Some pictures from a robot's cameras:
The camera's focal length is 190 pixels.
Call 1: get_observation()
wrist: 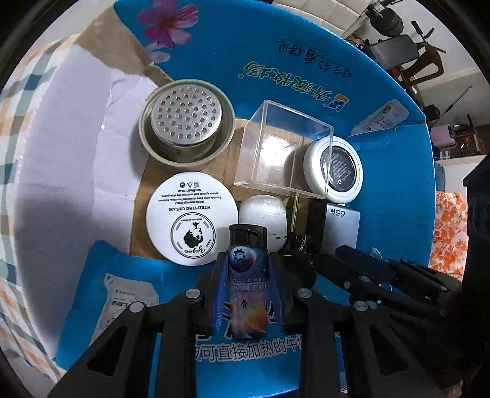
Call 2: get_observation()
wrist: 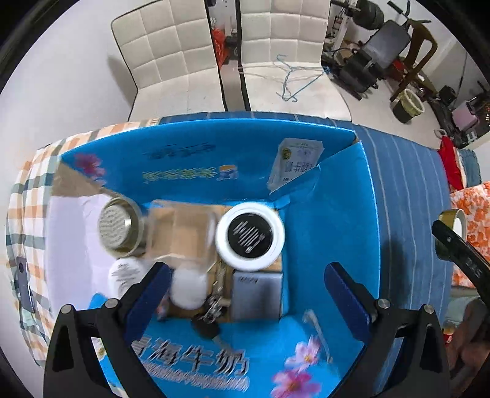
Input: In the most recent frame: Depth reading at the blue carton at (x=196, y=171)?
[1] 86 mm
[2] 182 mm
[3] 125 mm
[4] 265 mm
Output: 2
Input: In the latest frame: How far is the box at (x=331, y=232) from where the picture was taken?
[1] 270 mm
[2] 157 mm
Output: 2
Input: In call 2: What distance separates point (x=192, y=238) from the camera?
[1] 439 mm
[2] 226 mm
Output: 2
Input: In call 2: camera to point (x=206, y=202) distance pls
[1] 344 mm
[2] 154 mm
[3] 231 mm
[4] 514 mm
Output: 3
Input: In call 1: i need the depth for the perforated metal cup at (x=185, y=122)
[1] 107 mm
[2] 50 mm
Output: 1
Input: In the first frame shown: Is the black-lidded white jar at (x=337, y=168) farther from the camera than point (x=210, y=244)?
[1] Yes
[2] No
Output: 1
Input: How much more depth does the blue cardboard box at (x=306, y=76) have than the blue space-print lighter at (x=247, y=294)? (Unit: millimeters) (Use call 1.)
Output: 20 mm
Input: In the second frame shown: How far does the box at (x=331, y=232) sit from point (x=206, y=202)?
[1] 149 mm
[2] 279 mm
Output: 1
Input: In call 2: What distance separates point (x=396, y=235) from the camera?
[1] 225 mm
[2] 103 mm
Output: 1
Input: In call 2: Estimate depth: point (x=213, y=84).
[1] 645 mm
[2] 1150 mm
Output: 1
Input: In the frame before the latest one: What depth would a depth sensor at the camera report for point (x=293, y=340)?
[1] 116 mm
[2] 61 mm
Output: 1
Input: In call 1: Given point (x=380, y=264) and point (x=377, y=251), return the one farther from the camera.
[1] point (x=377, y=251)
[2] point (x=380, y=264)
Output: 1
